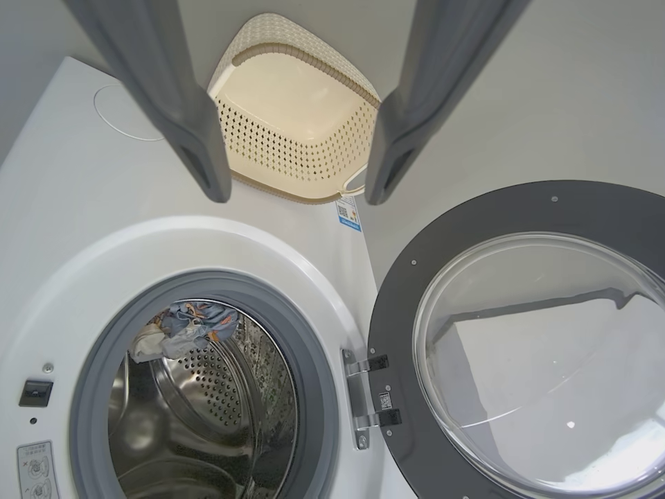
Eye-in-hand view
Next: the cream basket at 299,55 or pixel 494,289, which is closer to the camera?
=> The cream basket at 299,55.
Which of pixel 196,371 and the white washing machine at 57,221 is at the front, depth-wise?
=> The white washing machine at 57,221.
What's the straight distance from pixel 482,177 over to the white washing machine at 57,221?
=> 82.6cm.
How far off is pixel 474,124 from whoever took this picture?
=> 68.9cm.
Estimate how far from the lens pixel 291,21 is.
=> 43.7cm.
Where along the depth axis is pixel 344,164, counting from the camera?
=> 60.8cm.
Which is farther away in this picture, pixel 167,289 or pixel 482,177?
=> Pixel 482,177.
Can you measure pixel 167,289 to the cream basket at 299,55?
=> 30.4cm.
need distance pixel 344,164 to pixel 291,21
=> 23.7cm.
